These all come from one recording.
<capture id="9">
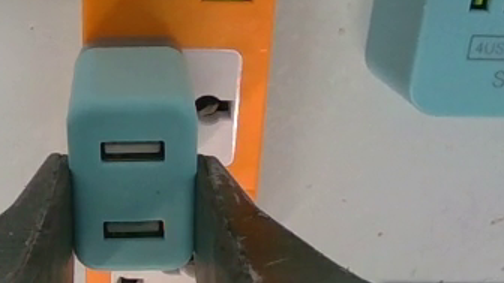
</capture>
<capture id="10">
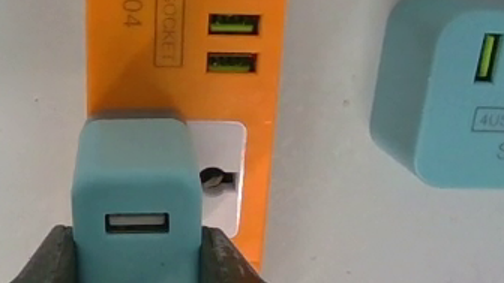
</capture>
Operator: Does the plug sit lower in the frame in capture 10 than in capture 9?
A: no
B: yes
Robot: B
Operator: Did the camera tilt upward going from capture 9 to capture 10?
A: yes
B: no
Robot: A
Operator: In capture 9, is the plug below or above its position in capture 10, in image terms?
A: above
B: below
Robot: A
